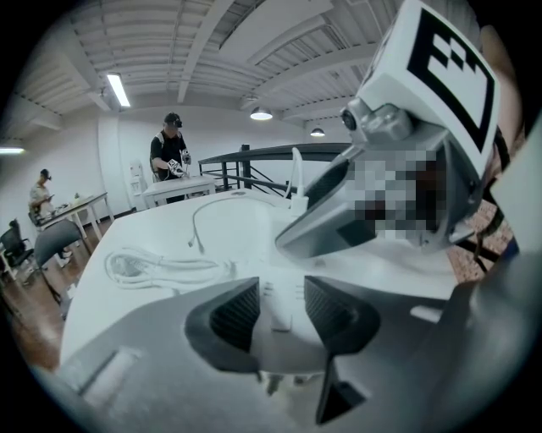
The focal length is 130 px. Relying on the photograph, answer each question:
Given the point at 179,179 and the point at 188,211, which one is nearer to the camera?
the point at 188,211

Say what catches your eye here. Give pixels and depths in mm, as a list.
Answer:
- white power strip (282, 291): 113 mm

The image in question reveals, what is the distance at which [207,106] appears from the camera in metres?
2.502

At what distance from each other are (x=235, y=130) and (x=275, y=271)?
4144 millimetres

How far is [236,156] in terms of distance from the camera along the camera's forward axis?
998 millimetres

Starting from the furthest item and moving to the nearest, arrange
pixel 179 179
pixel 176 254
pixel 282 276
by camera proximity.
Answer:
pixel 179 179 → pixel 176 254 → pixel 282 276

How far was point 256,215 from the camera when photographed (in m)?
0.340

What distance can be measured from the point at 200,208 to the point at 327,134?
5720 millimetres

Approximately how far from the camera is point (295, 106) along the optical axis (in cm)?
347.8

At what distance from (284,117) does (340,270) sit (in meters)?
5.232

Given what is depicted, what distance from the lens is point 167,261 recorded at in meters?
0.136

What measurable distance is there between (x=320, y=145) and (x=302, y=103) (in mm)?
4385

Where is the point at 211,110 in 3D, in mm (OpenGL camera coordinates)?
(-1683, 2778, -2599)

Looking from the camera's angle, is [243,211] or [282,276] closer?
[282,276]

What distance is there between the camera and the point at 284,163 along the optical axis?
4.709 m

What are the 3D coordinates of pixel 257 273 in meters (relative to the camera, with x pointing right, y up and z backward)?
(-0.020, -0.066, -0.134)

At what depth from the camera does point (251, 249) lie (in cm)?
20.9

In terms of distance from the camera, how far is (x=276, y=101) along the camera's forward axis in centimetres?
312.5
